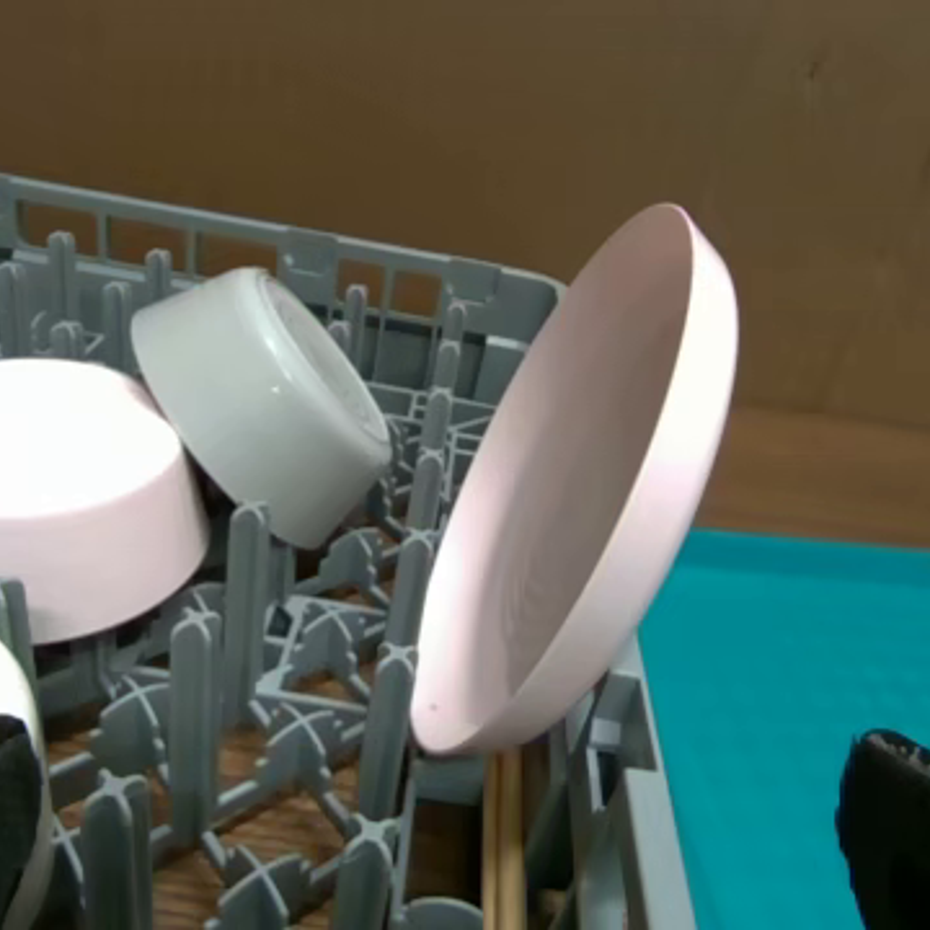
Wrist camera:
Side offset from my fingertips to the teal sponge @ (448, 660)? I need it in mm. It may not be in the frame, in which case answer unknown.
unknown
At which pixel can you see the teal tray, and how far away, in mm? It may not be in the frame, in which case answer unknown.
(905, 675), 385 millimetres
